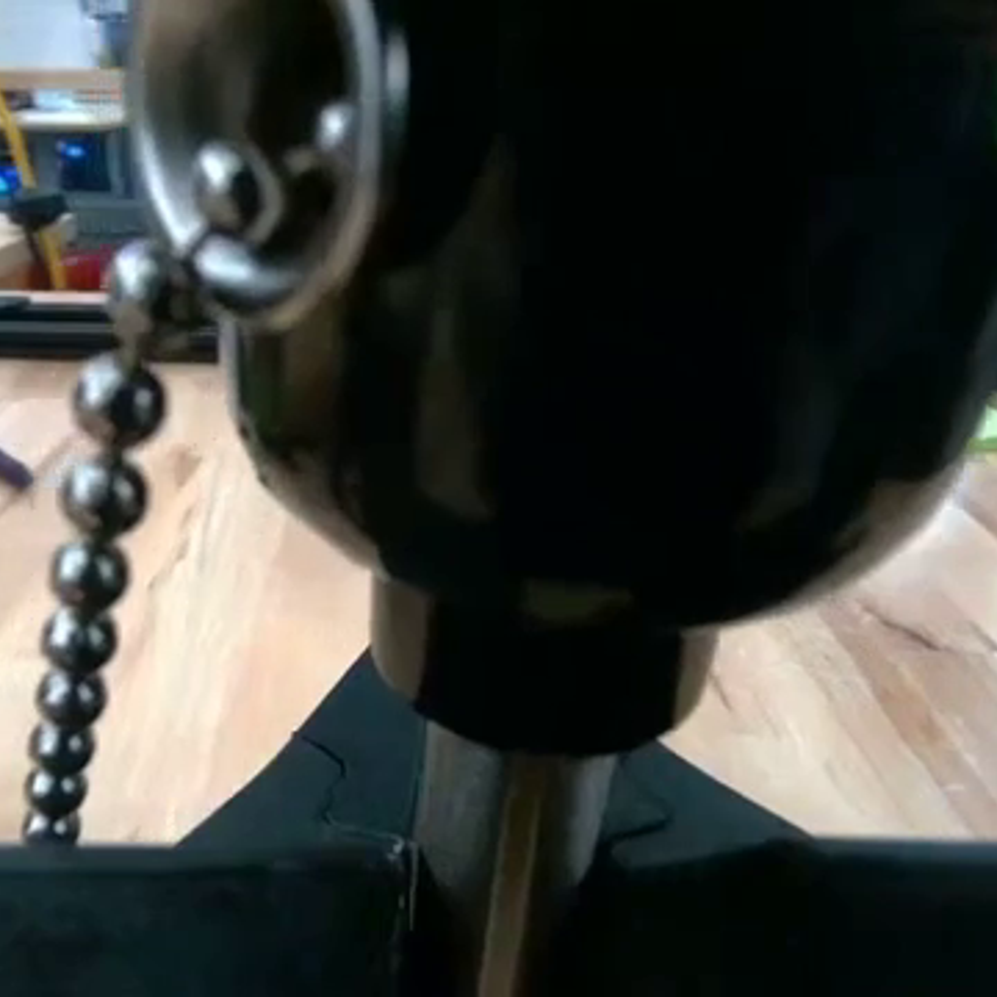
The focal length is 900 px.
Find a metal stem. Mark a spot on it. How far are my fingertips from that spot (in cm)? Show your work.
Where the fingertips would meet: at (456, 659), depth: about 11.0 cm
Metal stem: at (510, 815), depth: about 5.7 cm
Ahead = object depth - fingertip depth = 5.7 - 11.0 = -5.3 cm
Right of the fingertips: about -0.1 cm
Down from the fingertips: about 0.1 cm
Total distance = sqrt(ahead^2 + right^2 + down^2) = sqrt((-5.3)^2 + (-0.1)^2 + 0.1^2) = 5.3 cm
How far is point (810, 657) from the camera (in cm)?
27.3
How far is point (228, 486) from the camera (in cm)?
36.0
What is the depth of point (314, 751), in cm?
6.9
